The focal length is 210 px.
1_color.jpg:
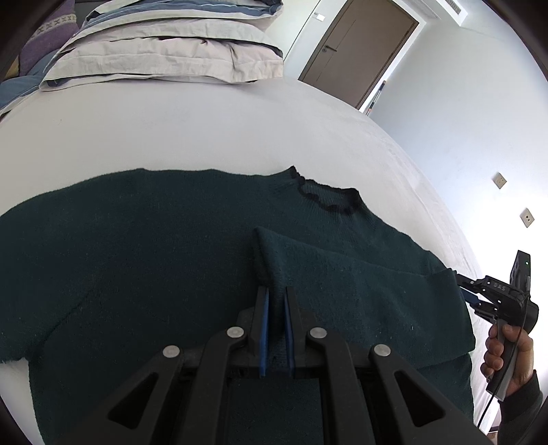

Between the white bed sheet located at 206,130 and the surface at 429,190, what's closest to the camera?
the white bed sheet located at 206,130
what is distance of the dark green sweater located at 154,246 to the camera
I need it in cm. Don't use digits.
twelve centimetres
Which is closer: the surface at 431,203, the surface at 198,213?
the surface at 198,213
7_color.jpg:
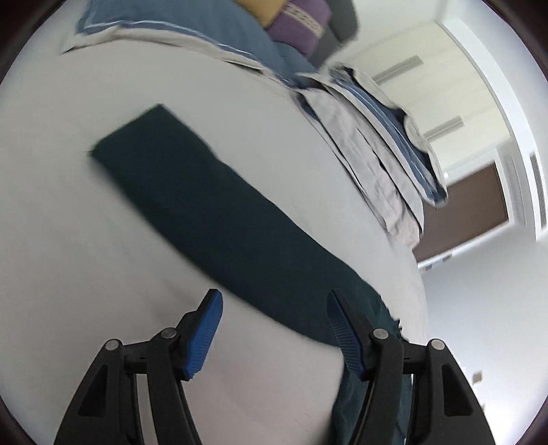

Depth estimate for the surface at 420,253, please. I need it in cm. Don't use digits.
two hundred fifty-four centimetres
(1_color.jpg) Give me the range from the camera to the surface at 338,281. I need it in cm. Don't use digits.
seventeen centimetres
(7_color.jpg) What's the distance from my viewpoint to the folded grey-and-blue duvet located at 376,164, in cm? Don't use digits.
sixty-one centimetres
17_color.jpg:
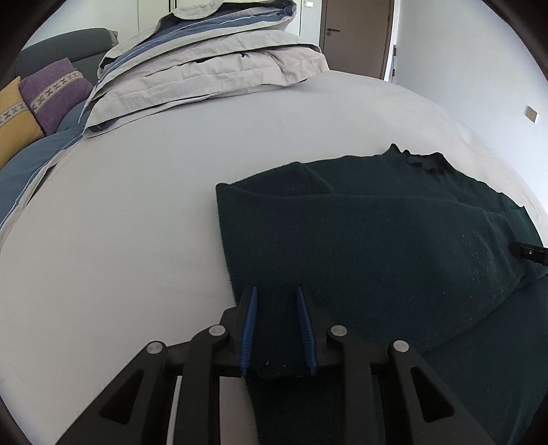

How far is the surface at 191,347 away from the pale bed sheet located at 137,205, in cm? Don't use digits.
seventeen centimetres
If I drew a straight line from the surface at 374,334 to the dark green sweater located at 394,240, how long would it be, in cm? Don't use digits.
seven centimetres
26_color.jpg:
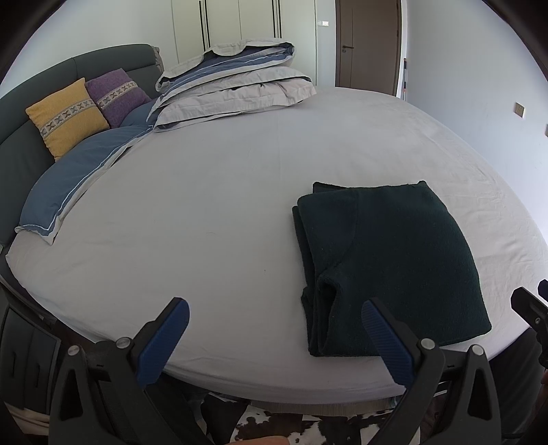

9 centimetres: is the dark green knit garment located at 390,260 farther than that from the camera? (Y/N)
Y
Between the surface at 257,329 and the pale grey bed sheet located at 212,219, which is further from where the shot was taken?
the pale grey bed sheet located at 212,219
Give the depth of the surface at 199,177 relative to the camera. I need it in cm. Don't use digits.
forty-one centimetres
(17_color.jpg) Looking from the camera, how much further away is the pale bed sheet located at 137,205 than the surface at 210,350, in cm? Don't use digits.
eleven centimetres
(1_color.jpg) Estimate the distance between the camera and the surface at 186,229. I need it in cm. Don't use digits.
fourteen centimetres
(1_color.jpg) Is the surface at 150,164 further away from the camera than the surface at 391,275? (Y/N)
N
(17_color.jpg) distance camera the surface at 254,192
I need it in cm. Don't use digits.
seventeen centimetres
